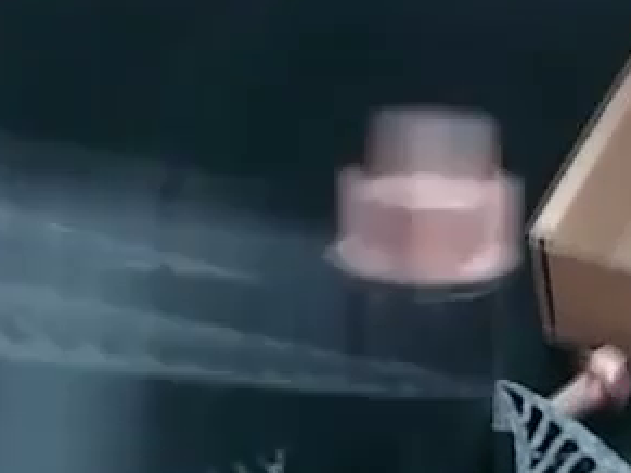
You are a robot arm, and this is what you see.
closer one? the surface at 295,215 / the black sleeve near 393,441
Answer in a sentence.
Comparing the surface at 295,215 with the black sleeve near 393,441, the nearer to the camera is the black sleeve near 393,441.

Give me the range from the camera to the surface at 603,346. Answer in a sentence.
In camera coordinates, the surface at 603,346 has a depth of 0.258 metres.

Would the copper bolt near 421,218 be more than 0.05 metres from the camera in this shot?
Yep.

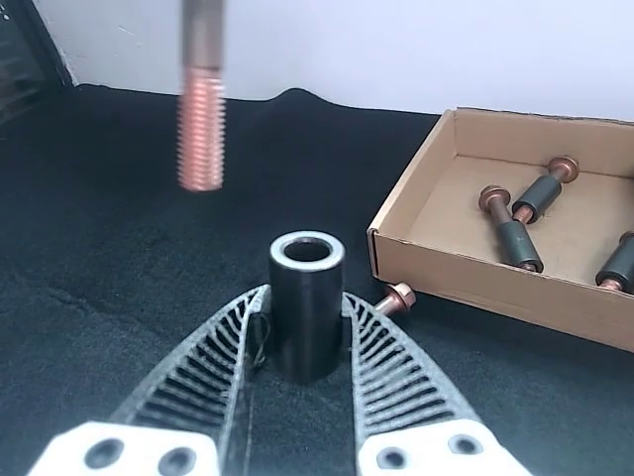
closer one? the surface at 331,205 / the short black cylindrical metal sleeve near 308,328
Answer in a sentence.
Comparing the surface at 331,205 with the short black cylindrical metal sleeve near 308,328, the nearer to the camera is the short black cylindrical metal sleeve near 308,328.

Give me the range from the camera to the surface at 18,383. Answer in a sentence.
In camera coordinates, the surface at 18,383 has a depth of 0.266 metres.

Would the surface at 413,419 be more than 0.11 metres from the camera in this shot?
Nope.

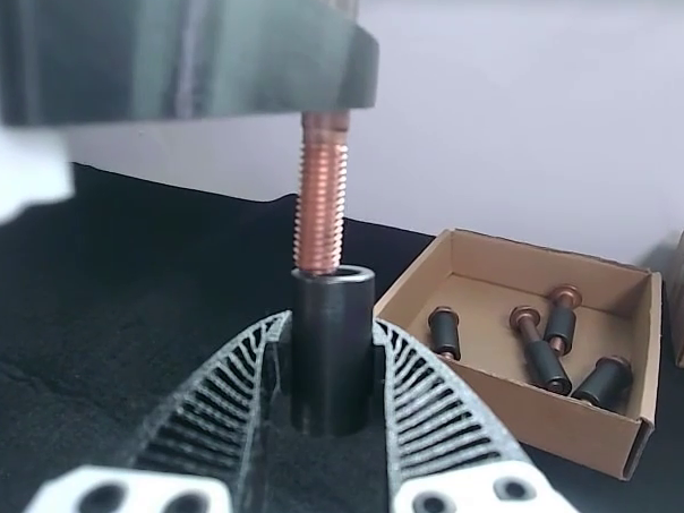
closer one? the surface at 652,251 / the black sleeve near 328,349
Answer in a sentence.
Comparing the surface at 652,251 with the black sleeve near 328,349, the nearer to the camera is the black sleeve near 328,349.

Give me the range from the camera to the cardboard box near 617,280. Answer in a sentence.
In camera coordinates, the cardboard box near 617,280 has a depth of 0.360 metres.

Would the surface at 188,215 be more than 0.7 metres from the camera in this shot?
Nope.

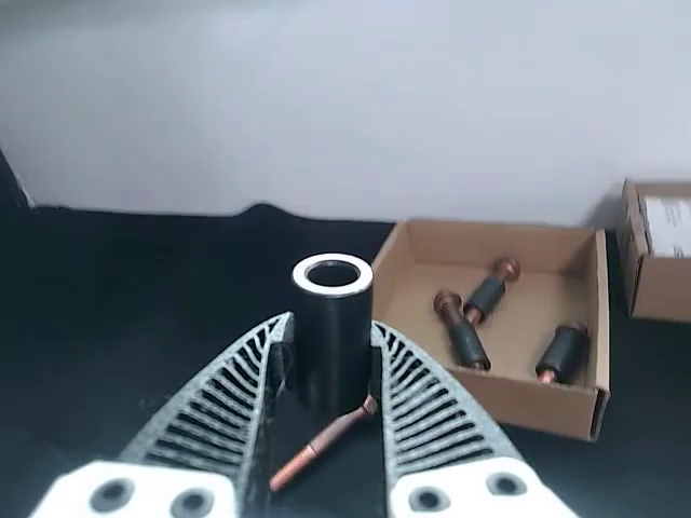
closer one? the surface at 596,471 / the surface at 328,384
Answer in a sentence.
Comparing the surface at 596,471 with the surface at 328,384, the nearer to the camera is the surface at 328,384.

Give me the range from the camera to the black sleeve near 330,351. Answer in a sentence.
In camera coordinates, the black sleeve near 330,351 has a depth of 0.119 metres.

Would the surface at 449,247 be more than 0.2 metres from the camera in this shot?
Yep.

